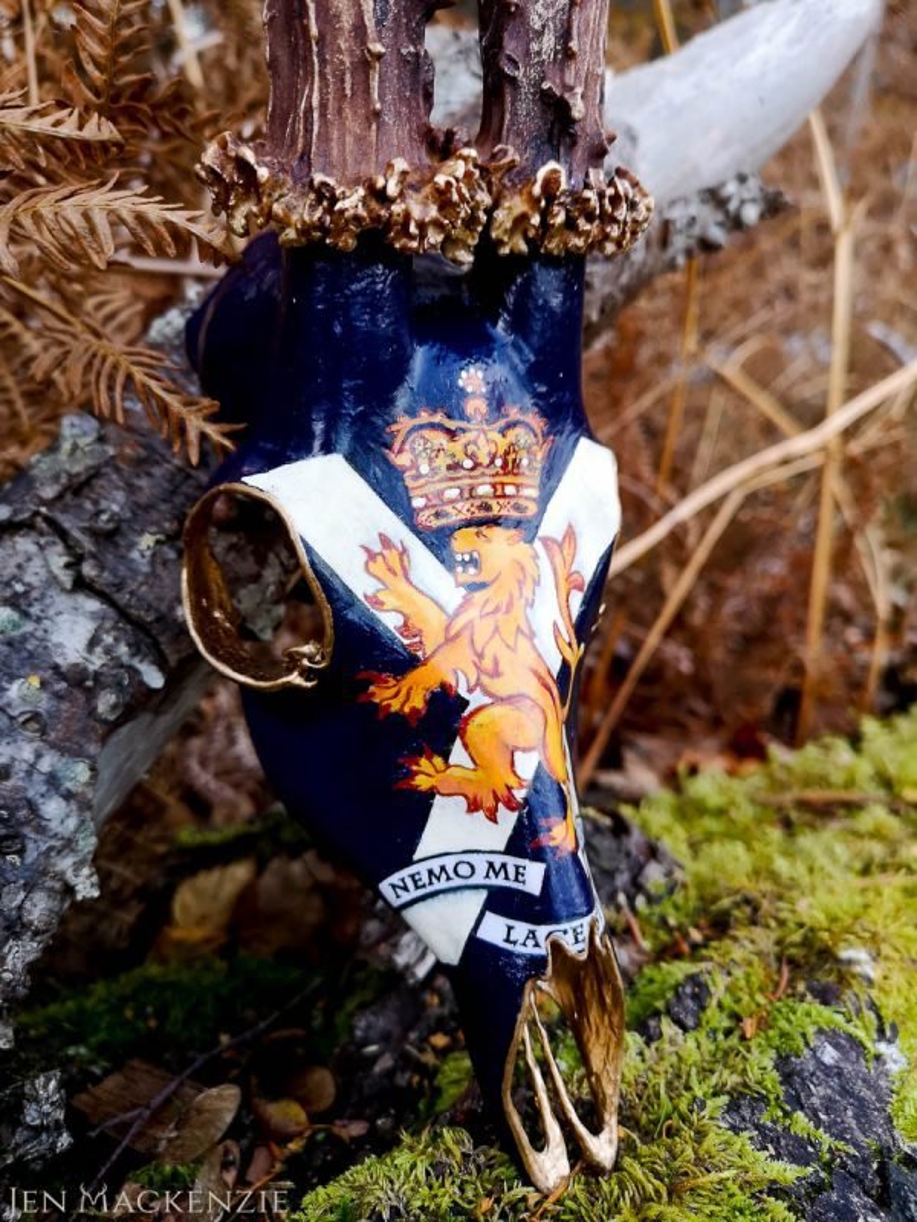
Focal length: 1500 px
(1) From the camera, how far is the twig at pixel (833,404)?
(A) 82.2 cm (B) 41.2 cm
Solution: B
